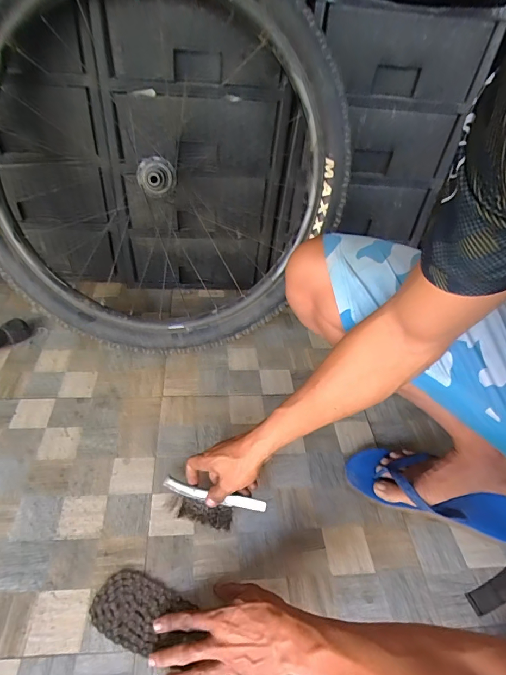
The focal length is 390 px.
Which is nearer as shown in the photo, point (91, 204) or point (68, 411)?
point (68, 411)

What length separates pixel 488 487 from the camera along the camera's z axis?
56.6 centimetres

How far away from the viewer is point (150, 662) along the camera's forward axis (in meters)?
0.45

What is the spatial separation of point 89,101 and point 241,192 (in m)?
0.34

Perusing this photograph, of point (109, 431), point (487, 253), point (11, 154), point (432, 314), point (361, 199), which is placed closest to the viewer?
point (487, 253)

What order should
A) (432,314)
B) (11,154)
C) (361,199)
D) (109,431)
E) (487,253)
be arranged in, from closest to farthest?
(487,253), (432,314), (109,431), (11,154), (361,199)

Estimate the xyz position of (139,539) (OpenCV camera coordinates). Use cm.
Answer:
(-16.7, 29.9, 56.3)

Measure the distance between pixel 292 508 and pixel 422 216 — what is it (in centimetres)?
73.5

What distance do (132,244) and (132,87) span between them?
0.32 metres

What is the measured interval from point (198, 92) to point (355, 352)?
0.61 metres

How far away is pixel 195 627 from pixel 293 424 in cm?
27.1

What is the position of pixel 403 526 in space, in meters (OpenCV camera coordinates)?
(0.236, 0.299, 0.615)

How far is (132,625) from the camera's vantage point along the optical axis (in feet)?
1.58

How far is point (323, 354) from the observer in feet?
2.99

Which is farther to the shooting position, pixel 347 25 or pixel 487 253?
pixel 347 25

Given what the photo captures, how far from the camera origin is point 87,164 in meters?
0.78

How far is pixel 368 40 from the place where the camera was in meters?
0.74

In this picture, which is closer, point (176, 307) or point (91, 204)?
point (91, 204)

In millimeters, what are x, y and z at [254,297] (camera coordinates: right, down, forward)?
(1, -82, 817)

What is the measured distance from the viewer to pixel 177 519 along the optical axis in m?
0.58

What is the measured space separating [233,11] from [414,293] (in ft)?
1.88

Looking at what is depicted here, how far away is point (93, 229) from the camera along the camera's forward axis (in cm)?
92.0

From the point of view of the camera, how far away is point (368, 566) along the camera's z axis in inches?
22.31
